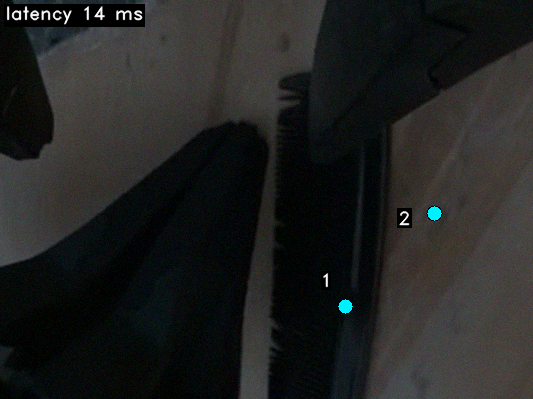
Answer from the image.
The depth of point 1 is 15.0 cm.
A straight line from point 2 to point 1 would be 3.4 cm long.
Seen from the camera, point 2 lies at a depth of 13.2 cm.
